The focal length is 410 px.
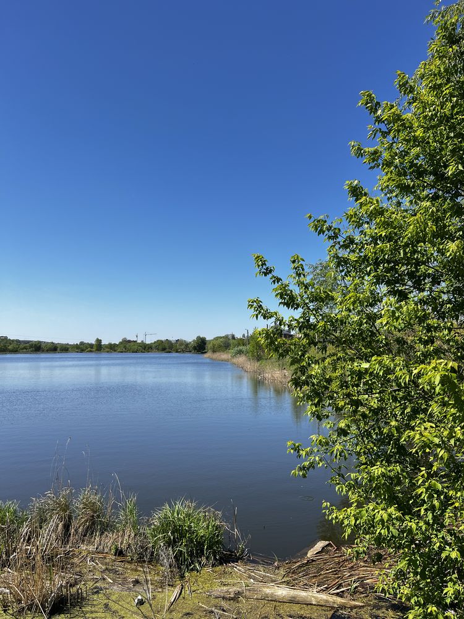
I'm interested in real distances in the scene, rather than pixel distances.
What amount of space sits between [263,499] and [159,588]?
17.8ft

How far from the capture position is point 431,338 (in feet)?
15.3

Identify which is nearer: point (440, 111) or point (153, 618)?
point (440, 111)

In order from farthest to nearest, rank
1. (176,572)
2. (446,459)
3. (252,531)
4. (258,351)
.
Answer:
(258,351) → (252,531) → (176,572) → (446,459)

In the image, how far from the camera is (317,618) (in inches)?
215

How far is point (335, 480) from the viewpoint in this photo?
17.3 ft

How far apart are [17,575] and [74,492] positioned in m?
5.83

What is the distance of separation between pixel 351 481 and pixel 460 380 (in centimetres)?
167

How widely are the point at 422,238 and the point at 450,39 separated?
2977 millimetres

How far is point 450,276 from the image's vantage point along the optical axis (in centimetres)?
436

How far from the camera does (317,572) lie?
6.90m

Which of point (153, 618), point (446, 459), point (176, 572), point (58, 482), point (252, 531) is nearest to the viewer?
point (446, 459)

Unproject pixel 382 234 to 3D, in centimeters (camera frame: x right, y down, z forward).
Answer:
(165, -82, 450)

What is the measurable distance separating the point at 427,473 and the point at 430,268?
2135mm

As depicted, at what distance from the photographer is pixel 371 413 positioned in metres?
4.48

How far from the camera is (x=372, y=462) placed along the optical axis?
440cm

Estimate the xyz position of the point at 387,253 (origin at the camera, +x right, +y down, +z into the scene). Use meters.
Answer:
(1.67, -0.60, 4.41)

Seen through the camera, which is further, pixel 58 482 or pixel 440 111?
pixel 58 482

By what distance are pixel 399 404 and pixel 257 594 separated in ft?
12.6

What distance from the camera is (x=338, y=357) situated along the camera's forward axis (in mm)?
4992

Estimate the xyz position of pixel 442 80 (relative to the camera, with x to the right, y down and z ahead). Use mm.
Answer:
(2393, -2605, 4672)

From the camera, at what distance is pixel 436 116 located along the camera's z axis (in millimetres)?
4473

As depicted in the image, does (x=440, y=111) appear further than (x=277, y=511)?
No
